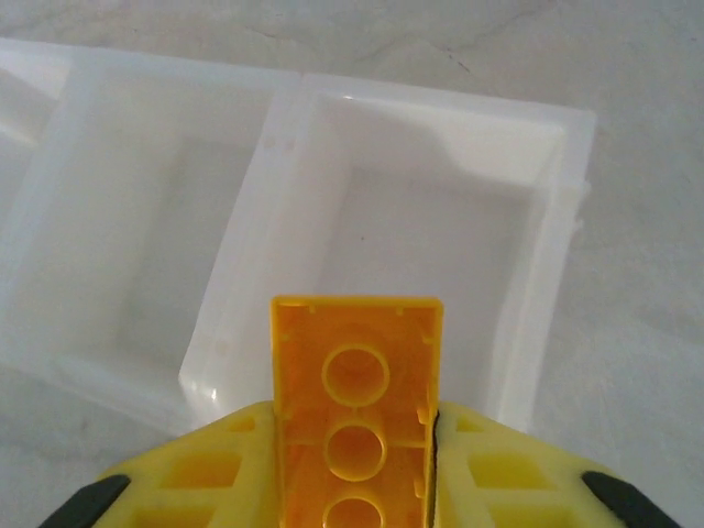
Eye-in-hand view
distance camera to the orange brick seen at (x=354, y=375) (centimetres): 8
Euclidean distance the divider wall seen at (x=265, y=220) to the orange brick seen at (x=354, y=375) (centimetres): 11
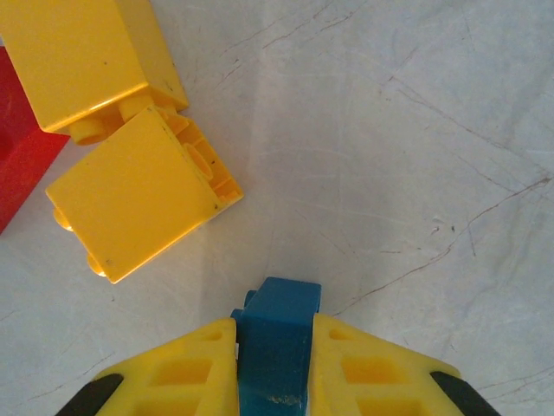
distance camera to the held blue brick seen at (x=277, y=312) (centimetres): 9
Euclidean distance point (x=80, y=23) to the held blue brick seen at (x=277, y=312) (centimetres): 9
